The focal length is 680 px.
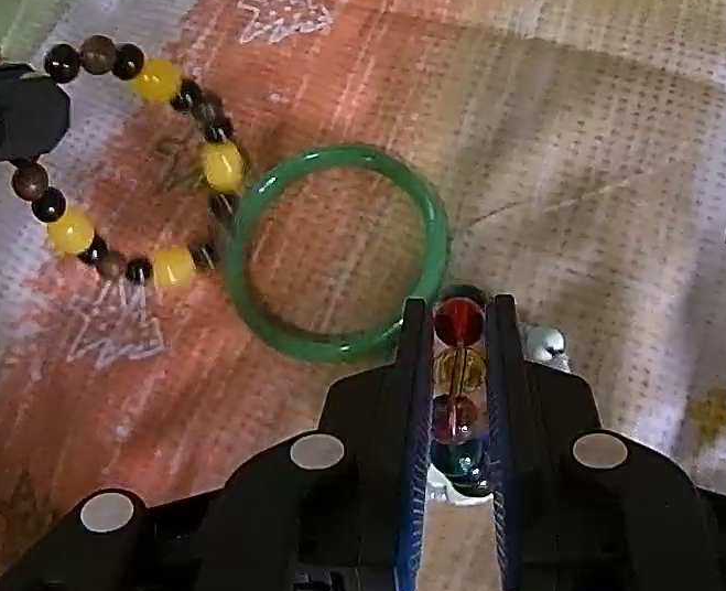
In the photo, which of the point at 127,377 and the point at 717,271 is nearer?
the point at 717,271

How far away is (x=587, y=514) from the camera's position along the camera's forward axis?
0.247 feet

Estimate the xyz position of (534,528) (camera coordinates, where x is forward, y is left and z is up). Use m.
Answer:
(0.075, -0.019, -0.028)

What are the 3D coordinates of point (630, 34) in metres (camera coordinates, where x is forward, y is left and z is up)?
(0.214, -0.094, 0.091)

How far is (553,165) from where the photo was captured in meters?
0.208

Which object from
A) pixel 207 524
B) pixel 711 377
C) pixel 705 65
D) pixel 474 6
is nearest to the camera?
pixel 207 524

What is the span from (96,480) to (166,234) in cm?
8.9

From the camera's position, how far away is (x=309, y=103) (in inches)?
9.38

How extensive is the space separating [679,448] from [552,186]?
91 millimetres

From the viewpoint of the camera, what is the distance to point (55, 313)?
23.0cm

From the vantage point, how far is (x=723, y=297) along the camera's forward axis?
18.4cm

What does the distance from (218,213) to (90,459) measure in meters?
0.096

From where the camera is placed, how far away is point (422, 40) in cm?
23.5

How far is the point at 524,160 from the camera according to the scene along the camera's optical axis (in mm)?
211

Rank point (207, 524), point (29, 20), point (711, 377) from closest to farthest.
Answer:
point (207, 524) < point (711, 377) < point (29, 20)

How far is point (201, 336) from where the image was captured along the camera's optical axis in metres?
0.219

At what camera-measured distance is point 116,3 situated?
27.4 centimetres

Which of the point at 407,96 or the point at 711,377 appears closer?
the point at 711,377

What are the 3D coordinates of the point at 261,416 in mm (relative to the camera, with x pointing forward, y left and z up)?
(206, 32, -38)

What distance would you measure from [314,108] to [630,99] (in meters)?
0.112

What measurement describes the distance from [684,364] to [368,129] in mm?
130

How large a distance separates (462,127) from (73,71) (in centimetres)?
12.7

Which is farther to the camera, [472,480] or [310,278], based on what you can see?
[310,278]
